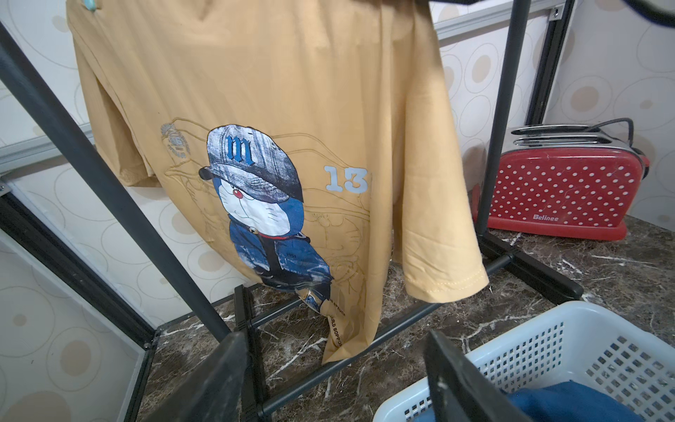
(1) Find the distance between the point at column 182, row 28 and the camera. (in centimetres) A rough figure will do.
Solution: 21
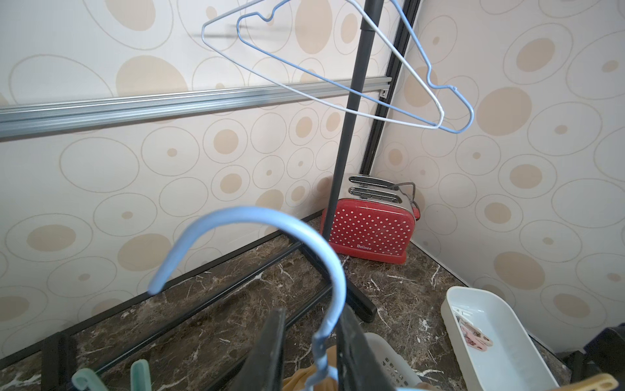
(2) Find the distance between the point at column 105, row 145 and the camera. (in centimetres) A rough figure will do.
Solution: 38
